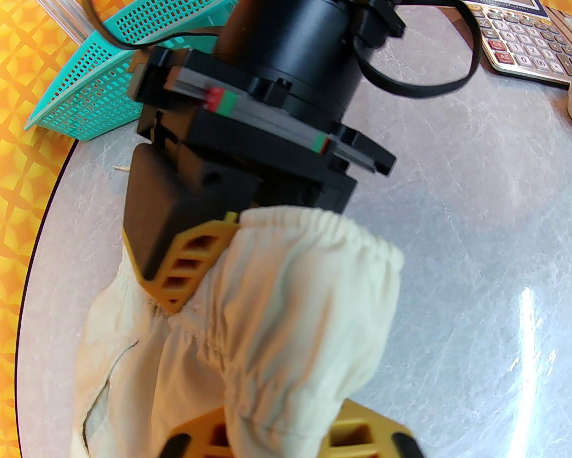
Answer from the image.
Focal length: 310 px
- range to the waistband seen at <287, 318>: 0.060m.
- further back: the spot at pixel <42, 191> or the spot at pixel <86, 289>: The spot at pixel <42, 191>.
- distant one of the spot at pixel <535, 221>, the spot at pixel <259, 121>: The spot at pixel <535, 221>.
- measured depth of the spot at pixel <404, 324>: 0.152m.
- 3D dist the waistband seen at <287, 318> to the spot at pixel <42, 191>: 0.469m.
